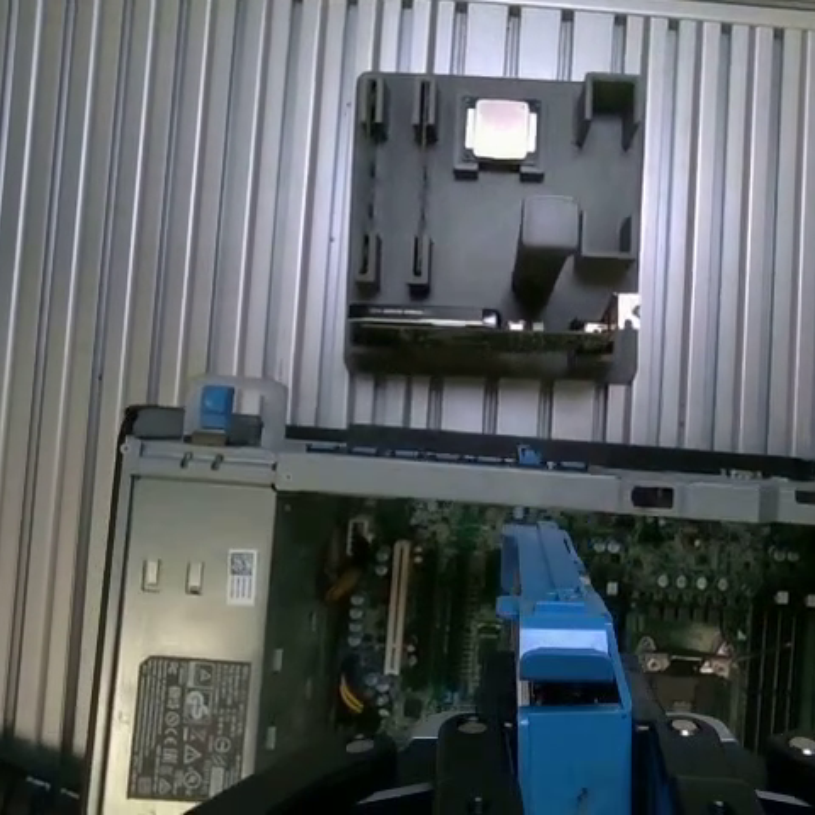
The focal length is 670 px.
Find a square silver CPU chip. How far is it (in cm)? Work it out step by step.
Pixel: (500, 128)
Opposite edges: (466, 129), (535, 129)
Size in pixels = 535 - 466 = 69 px
Real size: about 4.8 cm
Distance from the camera = focal length * real size / size in pixels = 670 * 4.8 / 69 = 46.6 cm
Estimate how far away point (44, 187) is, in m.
0.468
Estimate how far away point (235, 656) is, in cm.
30.4
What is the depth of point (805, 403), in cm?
48.0
